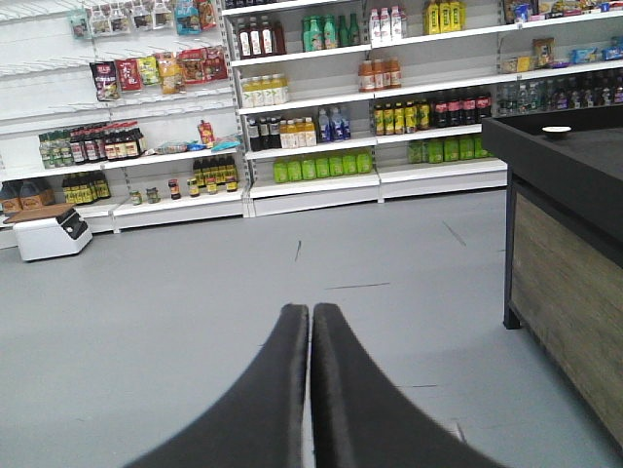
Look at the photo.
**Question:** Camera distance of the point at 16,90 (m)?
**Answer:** 3.41 m

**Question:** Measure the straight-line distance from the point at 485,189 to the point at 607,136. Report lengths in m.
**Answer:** 1.84 m

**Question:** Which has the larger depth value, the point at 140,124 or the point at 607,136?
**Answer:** the point at 140,124

